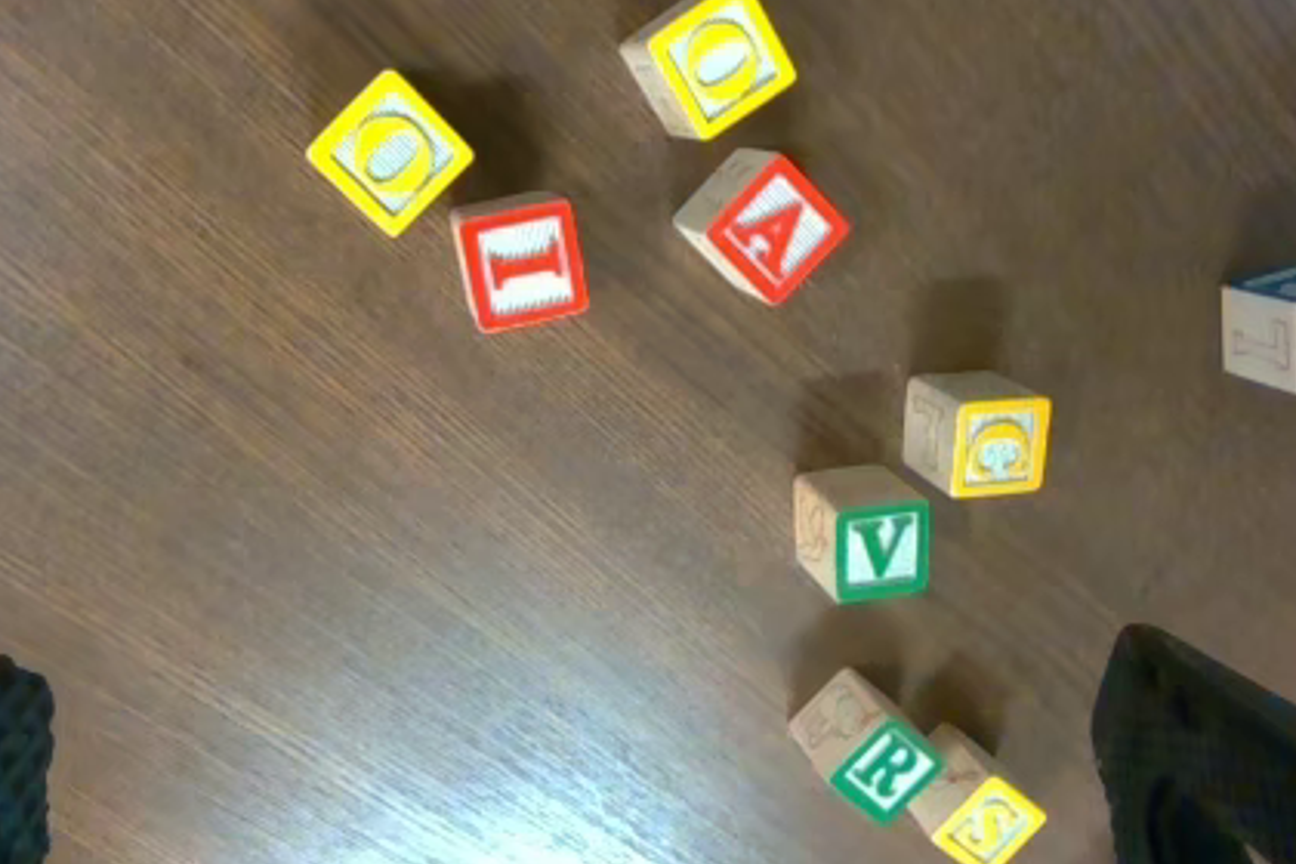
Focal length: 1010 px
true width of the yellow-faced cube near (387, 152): 3 cm
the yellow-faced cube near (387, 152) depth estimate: 25 cm
